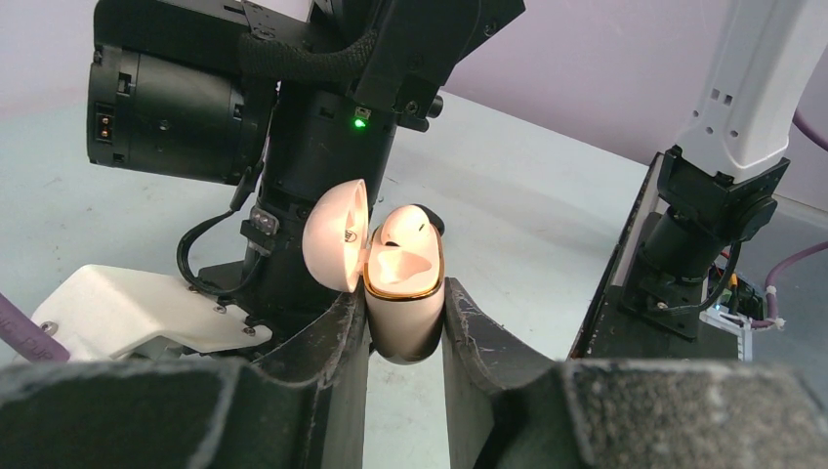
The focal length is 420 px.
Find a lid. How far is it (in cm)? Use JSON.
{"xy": [335, 236], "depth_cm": 10.9}
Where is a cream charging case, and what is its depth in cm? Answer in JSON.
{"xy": [400, 271], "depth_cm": 11.4}
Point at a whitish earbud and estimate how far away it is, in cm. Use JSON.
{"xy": [406, 230], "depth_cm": 12.4}
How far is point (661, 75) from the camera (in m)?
0.640
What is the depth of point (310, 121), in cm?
17.2
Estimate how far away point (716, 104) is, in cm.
31.7
